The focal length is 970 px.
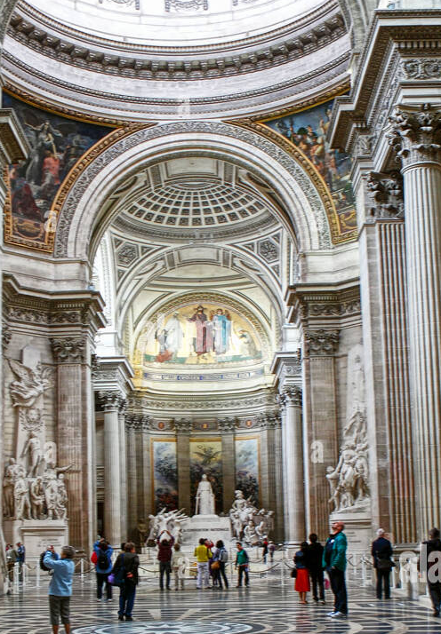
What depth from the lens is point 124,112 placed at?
3585 centimetres

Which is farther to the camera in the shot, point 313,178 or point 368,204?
point 313,178

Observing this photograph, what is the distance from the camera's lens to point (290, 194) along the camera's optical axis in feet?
115

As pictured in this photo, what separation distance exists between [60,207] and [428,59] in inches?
805

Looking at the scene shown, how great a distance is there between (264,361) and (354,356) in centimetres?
2389

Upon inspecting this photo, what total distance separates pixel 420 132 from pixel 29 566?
1915 centimetres

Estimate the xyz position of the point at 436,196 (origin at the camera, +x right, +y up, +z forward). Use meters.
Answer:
(3.52, 1.95, 16.11)

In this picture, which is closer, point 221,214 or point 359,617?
point 359,617

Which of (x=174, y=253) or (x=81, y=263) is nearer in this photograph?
(x=81, y=263)

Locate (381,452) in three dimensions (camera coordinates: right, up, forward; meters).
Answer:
(3.06, -2.58, 18.44)

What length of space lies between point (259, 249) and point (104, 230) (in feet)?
40.0

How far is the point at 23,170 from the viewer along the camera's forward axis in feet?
110

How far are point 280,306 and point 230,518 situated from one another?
10510 mm

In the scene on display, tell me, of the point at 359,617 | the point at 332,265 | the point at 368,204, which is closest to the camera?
the point at 359,617

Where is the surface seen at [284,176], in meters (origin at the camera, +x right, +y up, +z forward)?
(2.28, 4.98, 35.00)

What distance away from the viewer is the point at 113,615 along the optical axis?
14.5 meters

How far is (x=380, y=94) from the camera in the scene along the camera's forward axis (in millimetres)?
18490

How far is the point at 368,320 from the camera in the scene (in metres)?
19.4

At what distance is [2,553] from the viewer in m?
19.2

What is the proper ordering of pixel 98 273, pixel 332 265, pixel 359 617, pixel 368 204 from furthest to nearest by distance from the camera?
pixel 98 273
pixel 332 265
pixel 368 204
pixel 359 617

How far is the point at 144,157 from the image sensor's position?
3584 centimetres

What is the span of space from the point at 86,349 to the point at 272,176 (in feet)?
29.7

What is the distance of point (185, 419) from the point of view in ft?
181
